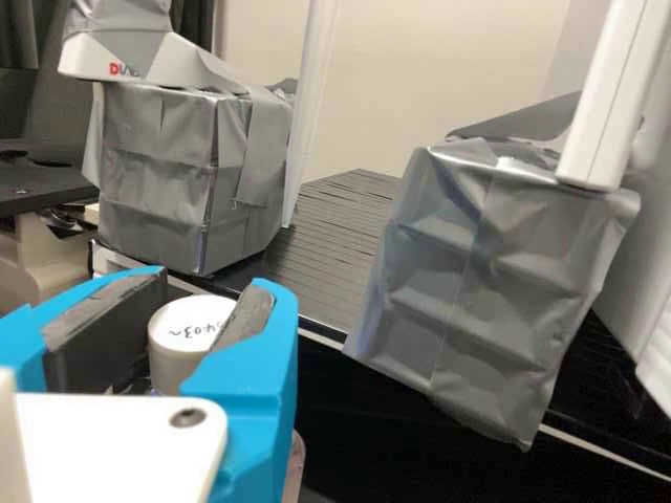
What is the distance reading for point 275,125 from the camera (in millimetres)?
317

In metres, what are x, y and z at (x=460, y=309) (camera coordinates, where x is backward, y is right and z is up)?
(-0.196, 0.054, -0.024)

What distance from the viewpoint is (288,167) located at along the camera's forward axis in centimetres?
21.1

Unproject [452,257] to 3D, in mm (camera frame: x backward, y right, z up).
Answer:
(-191, 49, -2)

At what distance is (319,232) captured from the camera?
1.389ft

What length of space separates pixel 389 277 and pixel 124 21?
21.8 cm

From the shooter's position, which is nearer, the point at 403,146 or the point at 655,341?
the point at 655,341

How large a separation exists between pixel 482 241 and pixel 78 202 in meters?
0.305

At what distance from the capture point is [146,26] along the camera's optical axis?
0.284 meters

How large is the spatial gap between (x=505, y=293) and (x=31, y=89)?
1038 mm

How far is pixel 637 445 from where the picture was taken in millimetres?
207

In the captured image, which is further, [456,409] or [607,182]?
[456,409]

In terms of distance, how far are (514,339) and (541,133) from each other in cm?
11.9

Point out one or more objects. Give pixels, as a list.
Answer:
- white cap [190,333]

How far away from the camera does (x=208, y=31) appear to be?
1.116 meters

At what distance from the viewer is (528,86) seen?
0.895 m

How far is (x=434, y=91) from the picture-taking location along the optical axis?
0.953 meters

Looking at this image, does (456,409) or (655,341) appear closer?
(655,341)
